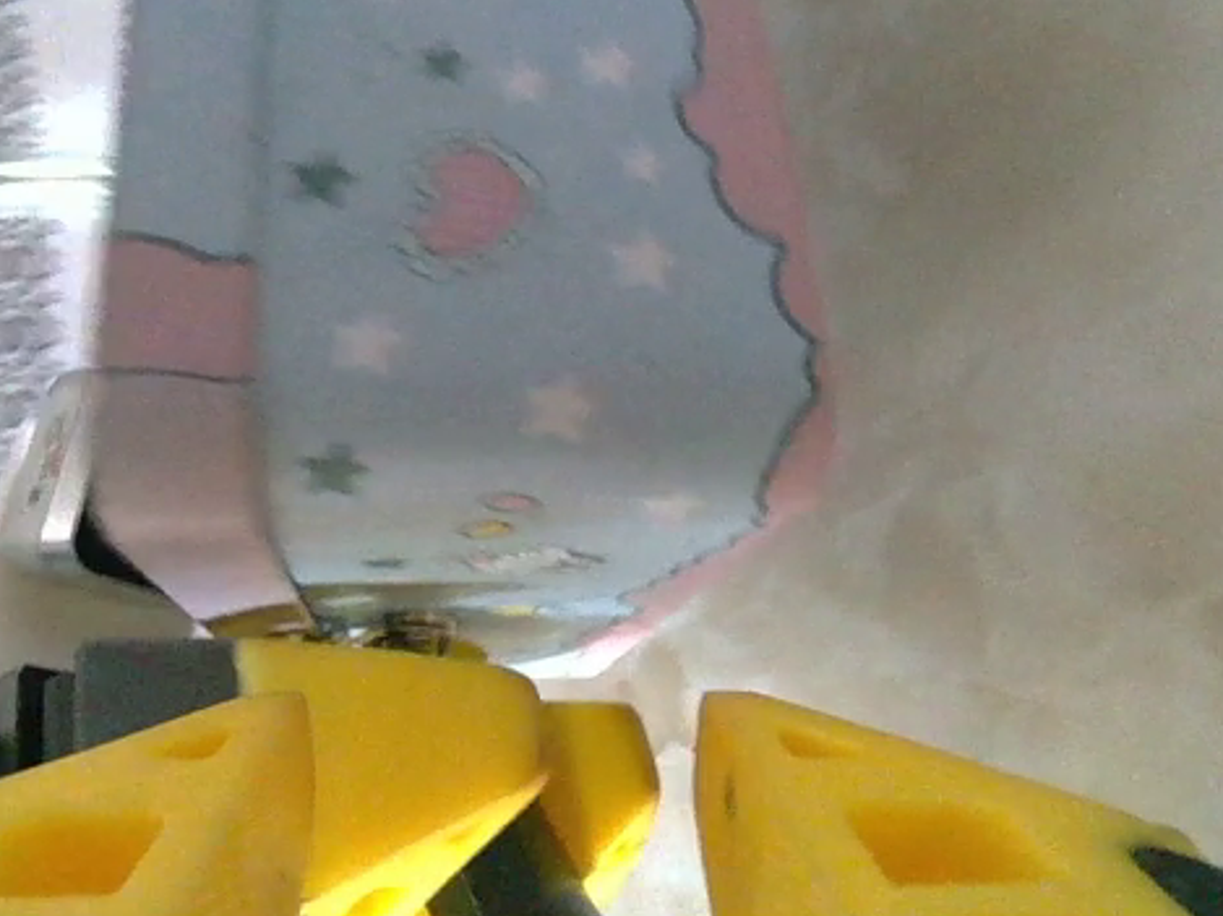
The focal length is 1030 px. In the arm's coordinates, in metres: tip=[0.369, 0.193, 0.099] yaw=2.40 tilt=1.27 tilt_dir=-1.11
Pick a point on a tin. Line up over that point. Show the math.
Tin: pixel (447, 189)
Where the gripper would land: (1203, 624)
Gap right in the picture ≈ -0.013 m
Gap up in the picture ≈ 0.050 m
Picture right, in the arm's axes = (cos(yaw), sin(yaw)) = (cos(2.40), sin(2.40)) = (-0.737, 0.675)
Picture up, in the arm's axes = (-sin(yaw), cos(yaw)) = (-0.675, -0.737)
Move = gap right × picture right + gap up × picture up = -0.013 × (-0.737, 0.675) + 0.050 × (-0.675, -0.737) = (-0.024, -0.046) m
Goal = tip + move = (0.369, 0.193) + (-0.024, -0.046) = (0.345, 0.147) m
Length of the move = √((-0.024)² + (-0.046)²) = 0.052 m
Lined up already (within 0.02 m)? 0.052 ≥ 0.02, so no
